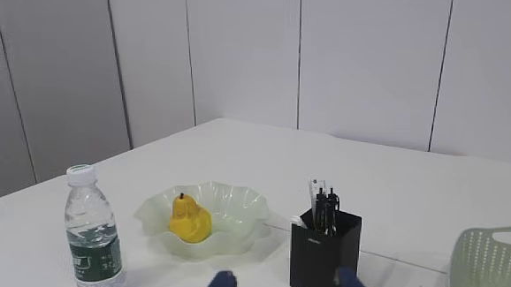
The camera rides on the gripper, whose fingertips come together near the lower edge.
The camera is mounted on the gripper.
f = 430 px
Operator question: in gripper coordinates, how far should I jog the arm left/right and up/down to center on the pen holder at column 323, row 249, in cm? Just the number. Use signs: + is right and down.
(+6.2, +22.7)
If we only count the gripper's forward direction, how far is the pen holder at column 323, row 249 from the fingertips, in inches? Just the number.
14.8
